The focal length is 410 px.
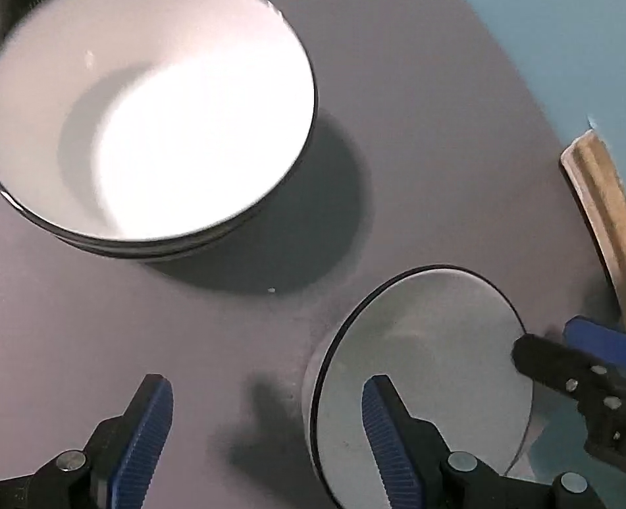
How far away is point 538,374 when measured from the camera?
0.152 meters

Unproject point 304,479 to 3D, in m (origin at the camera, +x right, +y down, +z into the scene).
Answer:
(-0.002, 0.111, 0.178)

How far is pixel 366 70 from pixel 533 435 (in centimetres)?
26.6

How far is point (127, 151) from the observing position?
0.148 m

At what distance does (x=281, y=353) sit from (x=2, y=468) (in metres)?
0.153

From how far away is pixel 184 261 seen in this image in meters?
0.178

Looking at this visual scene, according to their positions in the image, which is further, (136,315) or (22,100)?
(136,315)

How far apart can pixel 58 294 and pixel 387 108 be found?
20.7cm

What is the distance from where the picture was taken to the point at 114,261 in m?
0.167

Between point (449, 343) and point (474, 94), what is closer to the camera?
point (449, 343)

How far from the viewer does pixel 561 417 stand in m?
0.255

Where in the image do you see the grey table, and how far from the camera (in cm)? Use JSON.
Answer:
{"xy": [4, 334], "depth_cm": 14.3}

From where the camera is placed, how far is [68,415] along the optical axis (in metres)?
0.147

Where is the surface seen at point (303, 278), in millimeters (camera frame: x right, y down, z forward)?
(-5, 11, 195)

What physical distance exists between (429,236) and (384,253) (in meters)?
0.032

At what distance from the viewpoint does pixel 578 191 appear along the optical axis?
26.7 centimetres

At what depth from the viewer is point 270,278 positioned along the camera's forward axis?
0.190 m

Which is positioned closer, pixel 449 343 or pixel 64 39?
pixel 64 39
